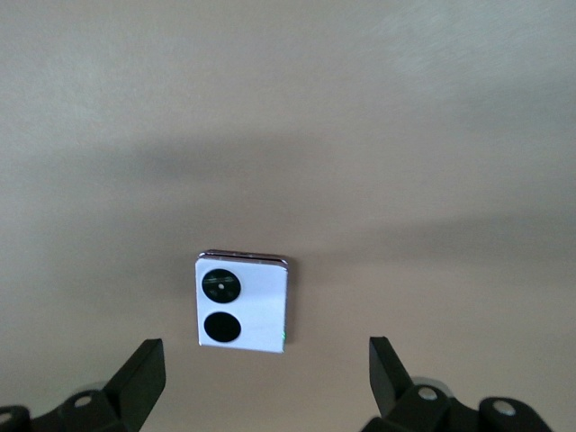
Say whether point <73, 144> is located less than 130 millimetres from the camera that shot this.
no

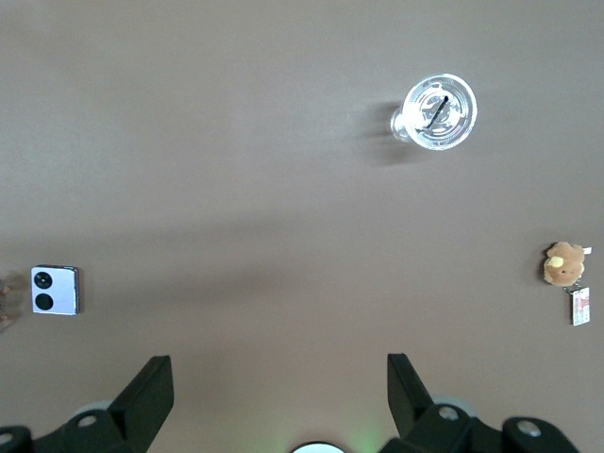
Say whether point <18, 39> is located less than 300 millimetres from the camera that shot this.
no

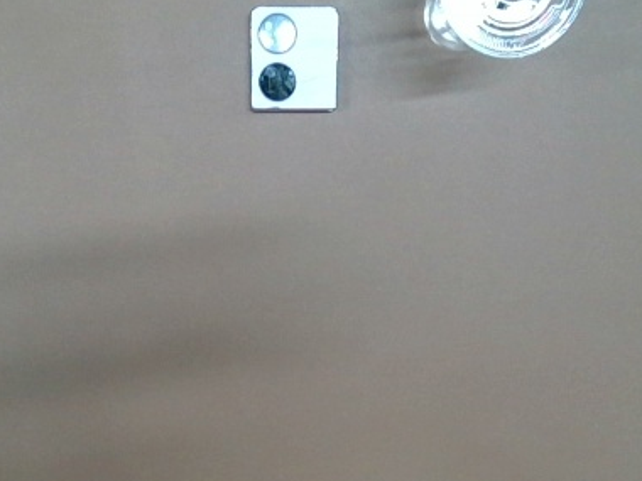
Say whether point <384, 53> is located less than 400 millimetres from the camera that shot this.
no

